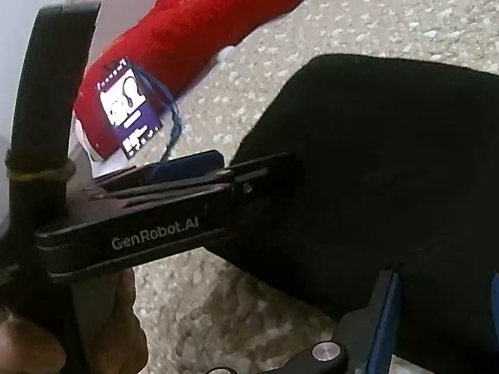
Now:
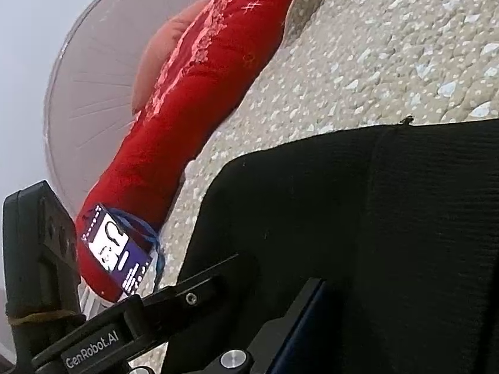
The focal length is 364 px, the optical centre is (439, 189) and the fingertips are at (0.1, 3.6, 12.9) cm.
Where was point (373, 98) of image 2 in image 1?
[451, 52]
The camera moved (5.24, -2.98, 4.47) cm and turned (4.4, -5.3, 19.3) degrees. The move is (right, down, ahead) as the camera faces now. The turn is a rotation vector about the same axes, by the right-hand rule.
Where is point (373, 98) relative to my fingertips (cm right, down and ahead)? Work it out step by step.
In image 1: (451, 52)
Lens distortion: small
With the camera's turn undone = (451, 52) rotated by (-4.4, 5.3, -19.3) degrees = (443, 80)
Parallax in x = 443 − 373 = 70 px
Pixels from centre = 443 − 439 = 4 px
Depth = (focal length × move right − pixels from centre × move ahead) / parallax = (364 × 5.24 − 4 × 4.47) / 70 = (1907.36 − 17.88) / 70 = 1889.48 / 70 = 27.0 cm
Right of the camera ≈ -5.1 cm
Down from the camera ≈ -7.0 cm
From the fingertips = (right, down, depth) − fingertips = (-5.1, -7.0, 27.0) − (0.1, 3.6, 12.9) = (-5.2, -10.6, 14.1) cm
Between the fingers? no
